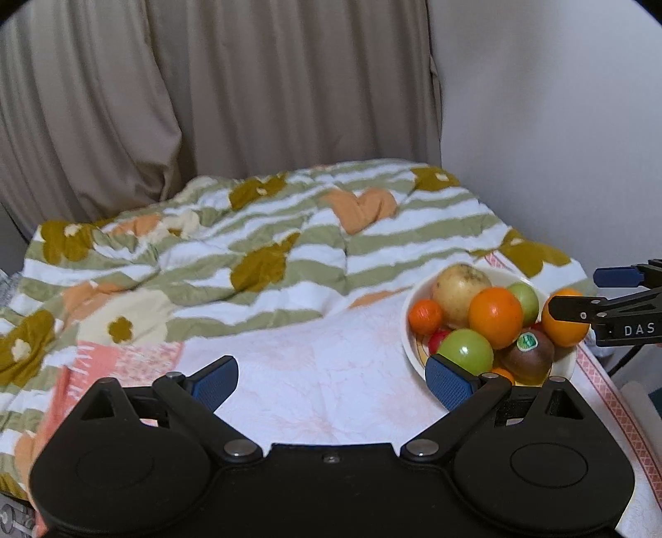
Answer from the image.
When you look at this photo, can you tell me which of the two, the surface at <455, 68> or the pale cloth located at <323, 373>, is positioned farther away from the camera that took it?

surface at <455, 68>

Between the pale cloth located at <323, 373> and the surface at <521, 189>, what's the distance (meters)? Just the number.

0.931

How far from the camera would you say the surface at <521, 189> is (meters)? Just the number.

0.845

Tell me how far into the scene the surface at <473, 106> sits, measured from the camera. Measure in meters. Just the number.

0.913

Give me the depth of the surface at <357, 346>. Measure in meters. Just the number.

0.327

Hey, which is nearer the camera, the surface at <456, 165> or the surface at <436, 342>?

surface at <436, 342>

Need depth of the surface at <334, 223> from the camera. Measure in meters. Just the number.

0.786

